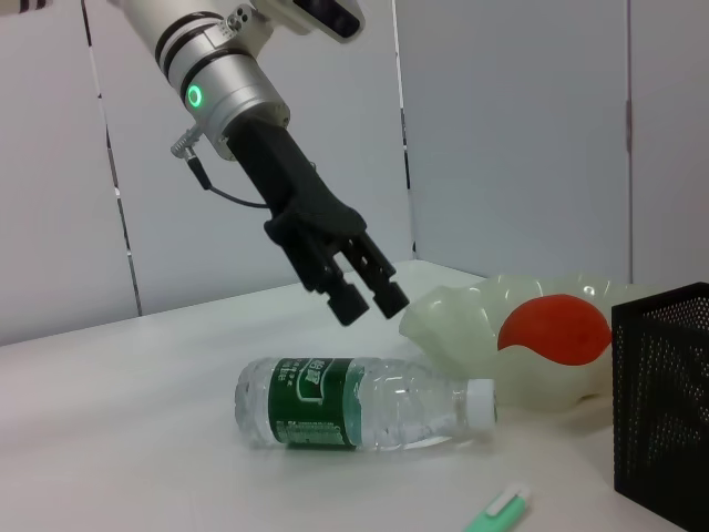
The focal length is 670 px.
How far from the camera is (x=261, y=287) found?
95.6 cm

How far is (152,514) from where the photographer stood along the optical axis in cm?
41.4

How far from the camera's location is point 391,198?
3.270ft

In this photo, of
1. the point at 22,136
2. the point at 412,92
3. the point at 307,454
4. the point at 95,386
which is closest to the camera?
the point at 307,454

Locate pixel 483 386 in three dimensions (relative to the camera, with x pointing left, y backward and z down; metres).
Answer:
(-0.080, -0.442, 0.078)

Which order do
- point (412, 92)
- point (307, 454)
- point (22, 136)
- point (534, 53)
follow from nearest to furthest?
1. point (307, 454)
2. point (534, 53)
3. point (22, 136)
4. point (412, 92)

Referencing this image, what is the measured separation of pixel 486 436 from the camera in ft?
1.527

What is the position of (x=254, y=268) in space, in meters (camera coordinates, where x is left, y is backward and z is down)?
(0.152, -0.946, 0.002)

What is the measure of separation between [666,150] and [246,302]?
1.761 feet

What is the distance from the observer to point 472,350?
0.600 metres

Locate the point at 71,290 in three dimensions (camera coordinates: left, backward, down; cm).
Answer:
(37.2, -86.6, 3.0)

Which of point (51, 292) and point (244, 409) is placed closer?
point (244, 409)

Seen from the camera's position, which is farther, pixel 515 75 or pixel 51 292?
pixel 51 292

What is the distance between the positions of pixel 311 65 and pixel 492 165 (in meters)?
0.290

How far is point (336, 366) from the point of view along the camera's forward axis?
46.3 centimetres

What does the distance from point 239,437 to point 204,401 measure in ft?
0.284

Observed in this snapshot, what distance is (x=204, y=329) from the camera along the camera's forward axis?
2.577 ft

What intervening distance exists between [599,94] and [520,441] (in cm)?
36.6

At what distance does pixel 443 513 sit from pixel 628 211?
0.388 metres

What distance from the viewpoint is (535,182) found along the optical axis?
0.755m

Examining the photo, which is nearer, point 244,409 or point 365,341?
point 244,409

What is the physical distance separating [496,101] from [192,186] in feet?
1.335

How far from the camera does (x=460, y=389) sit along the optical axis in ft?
1.471
